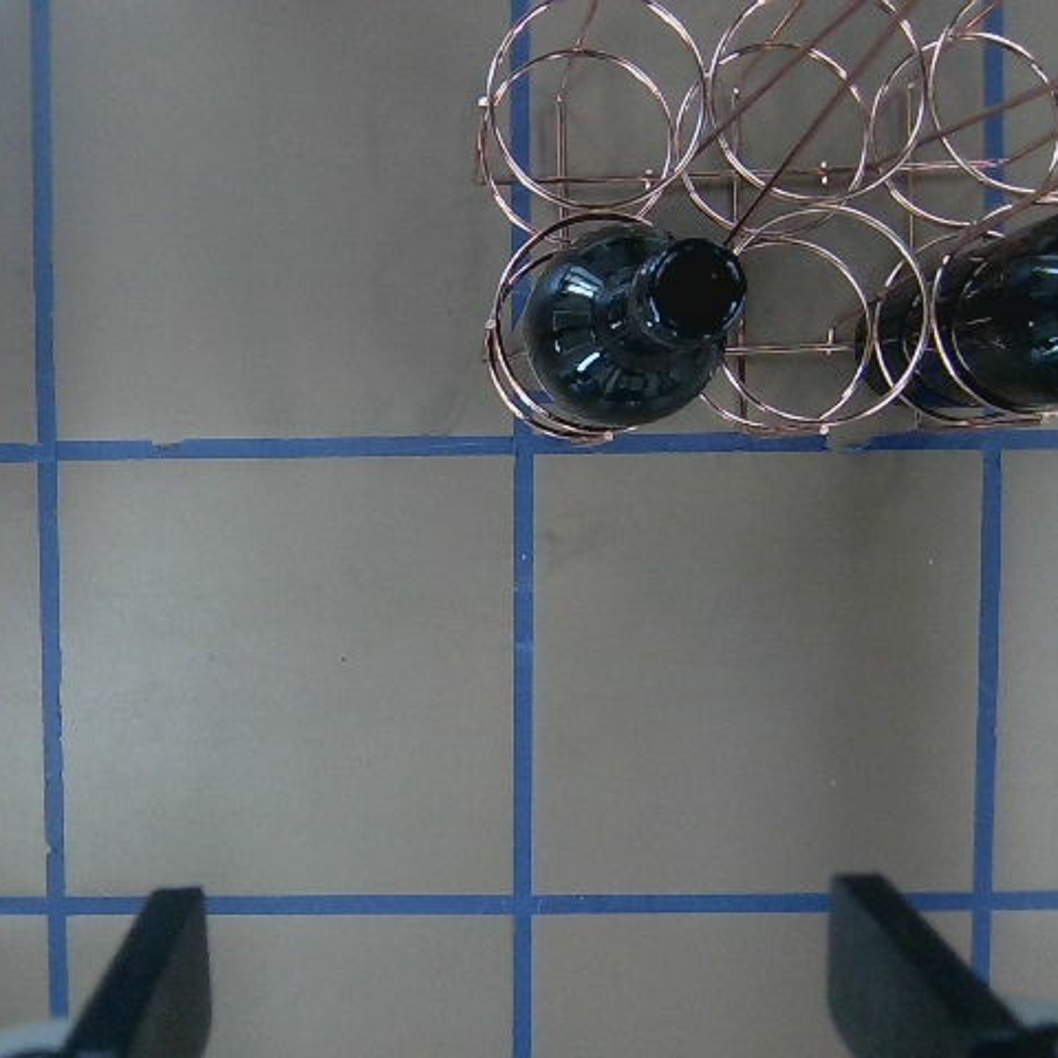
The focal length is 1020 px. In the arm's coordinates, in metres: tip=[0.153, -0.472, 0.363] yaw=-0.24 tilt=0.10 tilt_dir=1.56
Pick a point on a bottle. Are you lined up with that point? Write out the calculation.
Bottle: pixel (633, 309)
Where the gripper would land: (479, 646)
Gap right in the picture ≈ 0.042 m
Gap up in the picture ≈ 0.118 m
Picture right, in the arm's axes = (cos(yaw), sin(yaw)) = (cos(-0.24), sin(-0.24)) = (0.971, -0.238)
Picture up, in the arm's axes = (-sin(yaw), cos(yaw)) = (0.238, 0.971)
Move = gap right × picture right + gap up × picture up = 0.042 × (0.971, -0.238) + 0.118 × (0.238, 0.971) = (0.069, 0.105) m
New position = tip + move = (0.153, -0.472) + (0.069, 0.105) = (0.222, -0.367) m
Distance to move = √(0.069² + 0.105²) = 0.126 m
Lined up (within 0.02 m)? 0.126 ≥ 0.02, so no
